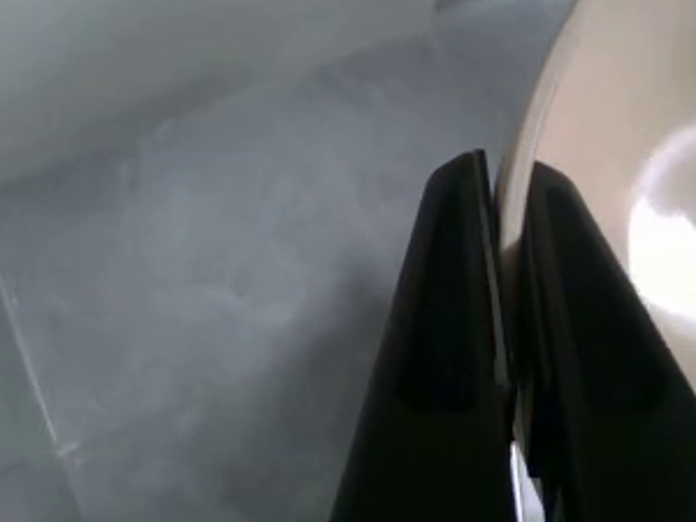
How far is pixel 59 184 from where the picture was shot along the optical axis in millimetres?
712

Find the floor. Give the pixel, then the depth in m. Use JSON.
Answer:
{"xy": [189, 277], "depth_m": 0.707}

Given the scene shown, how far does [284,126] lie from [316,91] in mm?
44

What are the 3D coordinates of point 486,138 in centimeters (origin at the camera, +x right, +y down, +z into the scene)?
(13.3, -11.7, 70.4)

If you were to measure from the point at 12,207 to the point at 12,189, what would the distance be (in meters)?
0.017

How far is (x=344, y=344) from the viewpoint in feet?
2.305

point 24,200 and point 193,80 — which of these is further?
point 24,200

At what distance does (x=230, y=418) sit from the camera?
705 millimetres

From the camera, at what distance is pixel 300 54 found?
57.0 cm

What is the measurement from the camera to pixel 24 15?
36.4 cm

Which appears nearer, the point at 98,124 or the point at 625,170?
the point at 625,170

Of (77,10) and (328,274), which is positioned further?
(328,274)

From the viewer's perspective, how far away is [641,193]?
0.160 metres

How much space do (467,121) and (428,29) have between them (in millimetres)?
96

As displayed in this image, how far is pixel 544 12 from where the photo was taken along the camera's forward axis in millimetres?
701

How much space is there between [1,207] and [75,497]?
26.4 centimetres

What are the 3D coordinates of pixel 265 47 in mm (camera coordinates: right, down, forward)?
(-54, -147, 524)

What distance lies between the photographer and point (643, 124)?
15.3 cm
